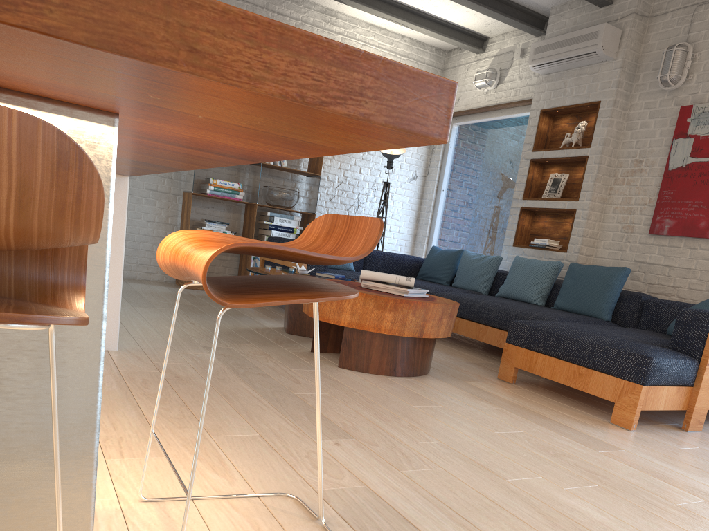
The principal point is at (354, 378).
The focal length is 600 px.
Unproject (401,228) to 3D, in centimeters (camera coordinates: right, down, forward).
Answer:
(58, -185, 746)

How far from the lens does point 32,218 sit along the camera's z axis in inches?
18.8

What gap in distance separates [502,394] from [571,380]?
38 cm

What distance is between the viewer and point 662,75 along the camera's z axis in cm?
453

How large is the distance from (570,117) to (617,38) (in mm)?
763

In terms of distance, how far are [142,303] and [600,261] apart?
150 inches

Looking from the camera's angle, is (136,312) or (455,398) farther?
(136,312)

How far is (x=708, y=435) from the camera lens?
125 inches

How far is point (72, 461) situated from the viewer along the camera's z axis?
1.03 metres

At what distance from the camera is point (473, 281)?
18.6 feet

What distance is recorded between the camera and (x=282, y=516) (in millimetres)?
1552

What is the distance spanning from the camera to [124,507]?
1471 millimetres

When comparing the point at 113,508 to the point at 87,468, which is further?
the point at 113,508

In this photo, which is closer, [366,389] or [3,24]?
[3,24]

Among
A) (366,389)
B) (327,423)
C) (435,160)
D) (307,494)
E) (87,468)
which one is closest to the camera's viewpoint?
(87,468)

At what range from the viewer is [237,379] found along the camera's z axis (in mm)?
2842

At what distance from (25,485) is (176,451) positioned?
864mm

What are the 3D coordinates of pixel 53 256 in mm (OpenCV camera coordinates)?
(-395, -159, 792)

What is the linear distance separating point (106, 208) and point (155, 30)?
438mm

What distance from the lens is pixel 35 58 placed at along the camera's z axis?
63cm

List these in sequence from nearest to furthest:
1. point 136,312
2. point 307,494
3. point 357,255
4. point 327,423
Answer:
point 357,255, point 307,494, point 327,423, point 136,312

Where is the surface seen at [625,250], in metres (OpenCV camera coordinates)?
(2.23, -1.05, 4.97)

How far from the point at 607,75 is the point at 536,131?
79 centimetres
